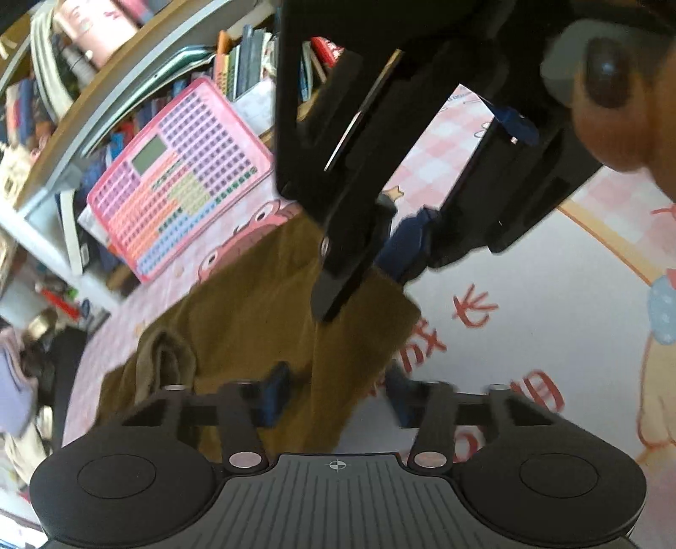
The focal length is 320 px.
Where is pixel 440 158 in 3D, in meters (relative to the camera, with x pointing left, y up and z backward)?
(-0.092, 0.120, -0.257)

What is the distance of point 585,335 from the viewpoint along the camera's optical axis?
0.120m

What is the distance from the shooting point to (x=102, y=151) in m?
0.423

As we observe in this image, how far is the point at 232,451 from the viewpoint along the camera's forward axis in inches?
2.44

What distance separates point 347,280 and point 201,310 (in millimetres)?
212

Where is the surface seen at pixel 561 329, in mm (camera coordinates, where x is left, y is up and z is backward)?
(-112, -19, -130)

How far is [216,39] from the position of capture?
1.304 ft

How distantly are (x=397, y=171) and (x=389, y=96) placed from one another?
0.227 m

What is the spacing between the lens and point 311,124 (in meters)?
0.072

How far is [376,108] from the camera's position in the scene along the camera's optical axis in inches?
2.69

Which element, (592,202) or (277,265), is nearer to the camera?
(592,202)

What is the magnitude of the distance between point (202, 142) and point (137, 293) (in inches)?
11.73

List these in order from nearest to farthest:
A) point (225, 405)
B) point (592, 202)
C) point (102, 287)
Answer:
point (225, 405), point (592, 202), point (102, 287)

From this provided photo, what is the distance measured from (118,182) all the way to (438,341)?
1.790 feet

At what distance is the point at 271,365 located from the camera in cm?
20.7

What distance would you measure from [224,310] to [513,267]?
0.745 feet

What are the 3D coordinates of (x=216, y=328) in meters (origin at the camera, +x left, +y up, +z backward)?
(0.106, -0.032, -0.258)

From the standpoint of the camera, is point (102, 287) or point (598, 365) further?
point (102, 287)

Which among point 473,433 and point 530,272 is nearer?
point 473,433

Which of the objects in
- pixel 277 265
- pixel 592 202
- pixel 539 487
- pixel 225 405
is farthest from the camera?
pixel 277 265

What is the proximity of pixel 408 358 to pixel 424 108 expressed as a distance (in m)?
0.134

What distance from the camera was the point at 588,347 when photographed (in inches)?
4.57

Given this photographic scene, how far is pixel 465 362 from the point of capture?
15.0cm
